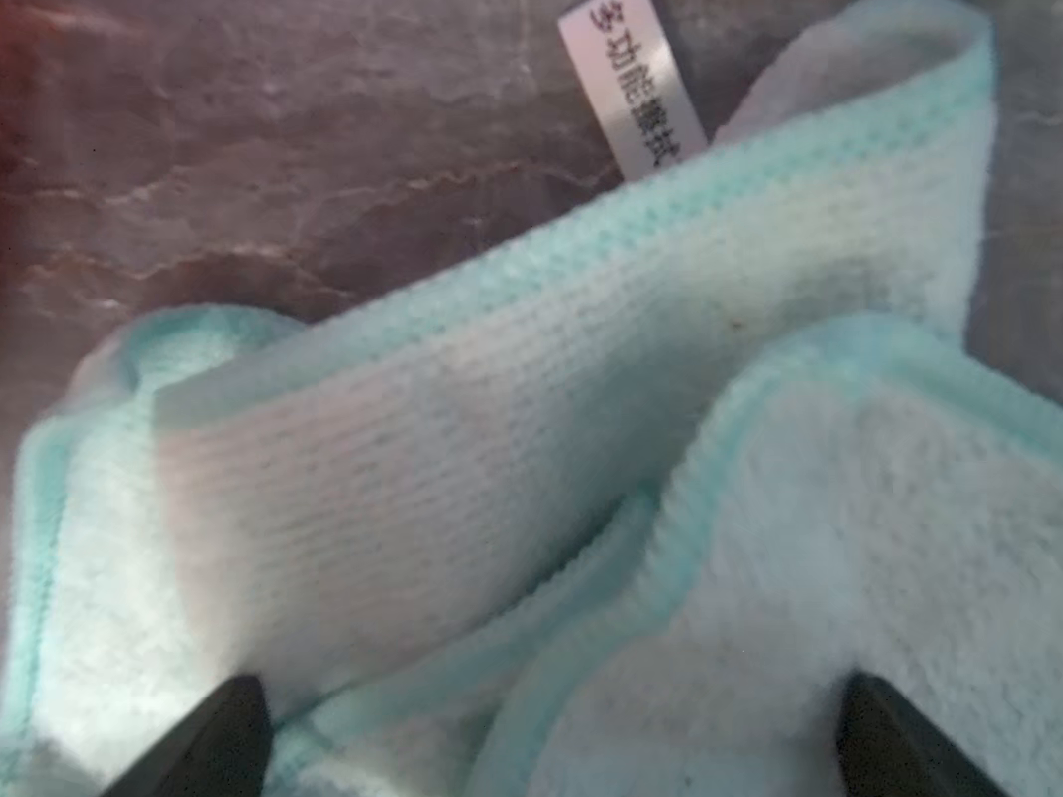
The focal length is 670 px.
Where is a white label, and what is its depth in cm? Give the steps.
Position in the image: (611, 27)
Edges: (588, 95), (674, 59)
Size in pixels = sqrt((674 - 588)^2 + (95 - 59)^2) = 93 px
Physical size: about 1.3 cm
Distance = focal length * physical size / size in pixels = 670 * 1.3 / 93 = 9.4 cm
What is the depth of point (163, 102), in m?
0.094
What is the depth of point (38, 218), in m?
0.097
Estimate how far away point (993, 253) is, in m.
0.096
